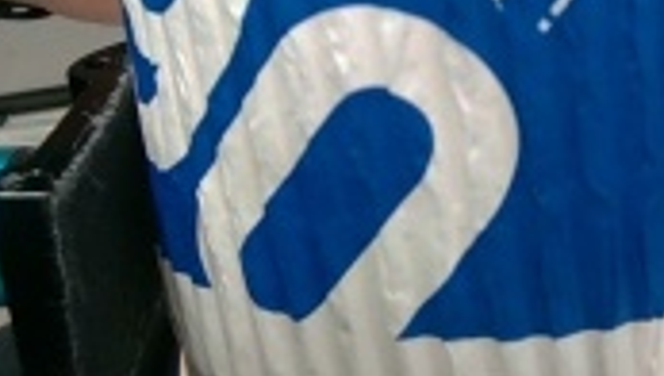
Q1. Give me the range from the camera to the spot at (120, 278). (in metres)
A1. Depth: 0.088 metres.

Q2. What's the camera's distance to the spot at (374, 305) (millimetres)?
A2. It's about 76 millimetres away.

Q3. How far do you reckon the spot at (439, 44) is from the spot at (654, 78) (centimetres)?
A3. About 1.8 centimetres apart.

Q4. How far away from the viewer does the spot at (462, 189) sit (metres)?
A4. That's 0.070 metres.

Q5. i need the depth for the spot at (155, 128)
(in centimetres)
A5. It's roughly 7.9 centimetres from the lens.

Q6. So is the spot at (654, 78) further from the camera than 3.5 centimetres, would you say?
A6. Yep

